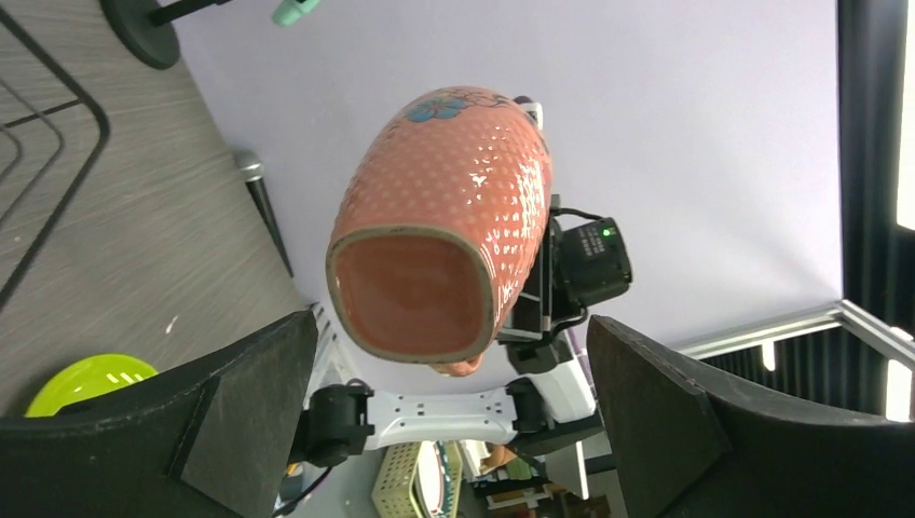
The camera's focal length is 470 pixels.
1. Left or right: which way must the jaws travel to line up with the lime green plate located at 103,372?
I'm going with left.
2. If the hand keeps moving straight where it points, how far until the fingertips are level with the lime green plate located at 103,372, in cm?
10.1 centimeters in the pointing direction.
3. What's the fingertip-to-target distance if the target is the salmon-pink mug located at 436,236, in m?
roughly 0.039 meters
